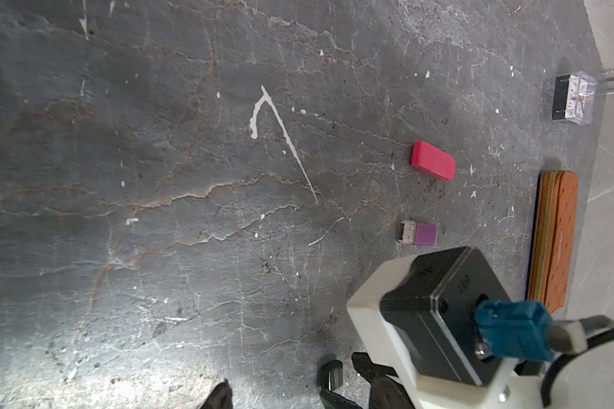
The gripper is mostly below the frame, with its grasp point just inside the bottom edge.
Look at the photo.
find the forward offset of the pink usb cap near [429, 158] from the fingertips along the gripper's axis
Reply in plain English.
It's 185 mm.
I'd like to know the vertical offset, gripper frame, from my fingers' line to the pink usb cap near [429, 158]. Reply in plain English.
About 13 mm up.
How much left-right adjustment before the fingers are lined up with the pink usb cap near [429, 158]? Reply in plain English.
98 mm right, roughly.
